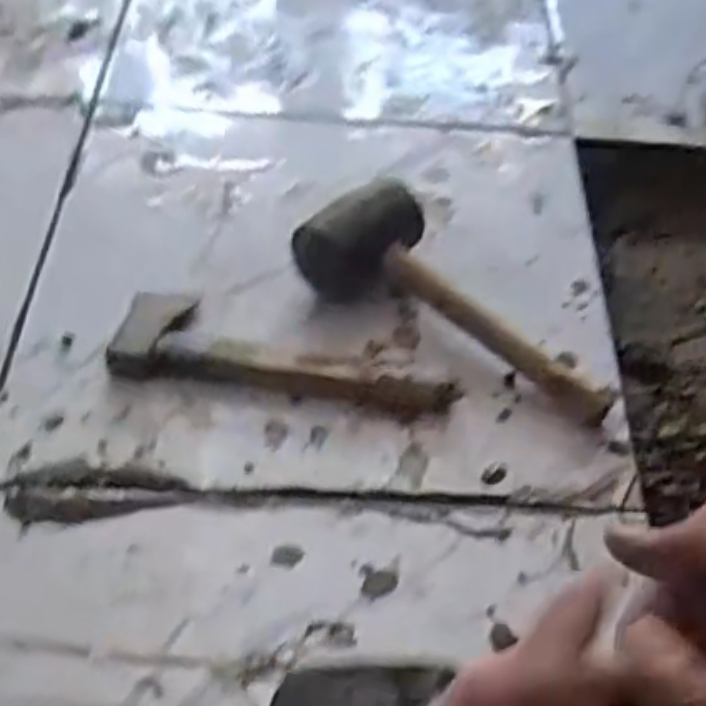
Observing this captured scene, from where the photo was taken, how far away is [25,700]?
555mm

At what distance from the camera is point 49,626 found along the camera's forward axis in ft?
1.980

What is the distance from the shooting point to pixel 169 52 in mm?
1124

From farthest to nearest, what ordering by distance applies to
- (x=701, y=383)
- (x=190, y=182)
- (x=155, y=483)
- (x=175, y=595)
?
1. (x=190, y=182)
2. (x=701, y=383)
3. (x=155, y=483)
4. (x=175, y=595)

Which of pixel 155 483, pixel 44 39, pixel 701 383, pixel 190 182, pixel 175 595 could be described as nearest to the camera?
pixel 175 595

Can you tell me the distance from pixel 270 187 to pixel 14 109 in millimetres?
280

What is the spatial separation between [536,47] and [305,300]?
22.07 inches

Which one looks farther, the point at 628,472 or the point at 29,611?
the point at 628,472

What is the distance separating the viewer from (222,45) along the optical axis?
1.131 meters

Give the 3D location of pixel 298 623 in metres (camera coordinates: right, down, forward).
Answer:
(-0.036, 0.182, 0.604)

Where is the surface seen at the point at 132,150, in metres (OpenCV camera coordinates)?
(-0.212, -0.186, 0.979)

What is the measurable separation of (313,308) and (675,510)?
0.351 m

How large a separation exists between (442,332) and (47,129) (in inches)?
18.01

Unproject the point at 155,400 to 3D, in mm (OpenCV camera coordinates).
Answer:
(-154, 42, 751)

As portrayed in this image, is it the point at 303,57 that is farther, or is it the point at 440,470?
the point at 303,57

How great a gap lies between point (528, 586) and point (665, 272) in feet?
1.568

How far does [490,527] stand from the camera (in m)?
0.673

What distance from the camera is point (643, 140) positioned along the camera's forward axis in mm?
1098

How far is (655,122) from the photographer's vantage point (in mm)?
1092

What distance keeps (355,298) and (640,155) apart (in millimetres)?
449

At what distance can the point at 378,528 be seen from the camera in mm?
665

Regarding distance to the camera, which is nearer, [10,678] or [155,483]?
[10,678]

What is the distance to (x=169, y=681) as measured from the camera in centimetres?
57.0
